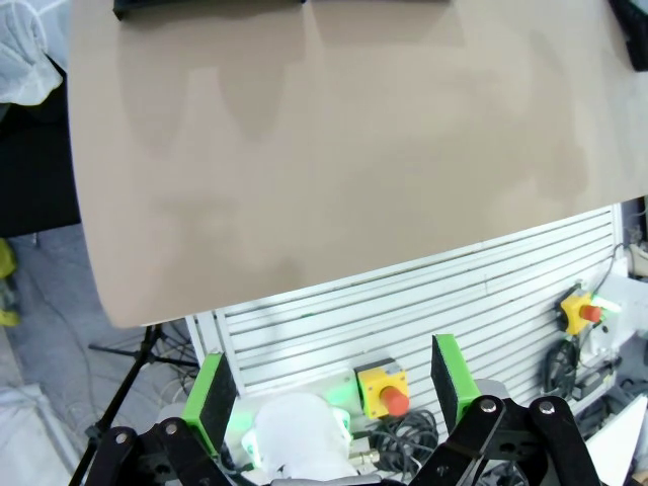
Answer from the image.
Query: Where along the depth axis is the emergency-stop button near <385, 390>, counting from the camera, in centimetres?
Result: Estimated at 55.3 centimetres.
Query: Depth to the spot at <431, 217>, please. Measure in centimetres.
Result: Roughly 45.9 centimetres.
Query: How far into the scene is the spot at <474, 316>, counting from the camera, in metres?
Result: 0.661 metres or so.
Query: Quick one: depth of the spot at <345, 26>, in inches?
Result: The camera is 15.9 inches from the spot at <345, 26>.
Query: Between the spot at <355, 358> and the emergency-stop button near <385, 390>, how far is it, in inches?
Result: It comes to 3.1 inches.
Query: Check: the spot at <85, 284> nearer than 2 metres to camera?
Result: yes
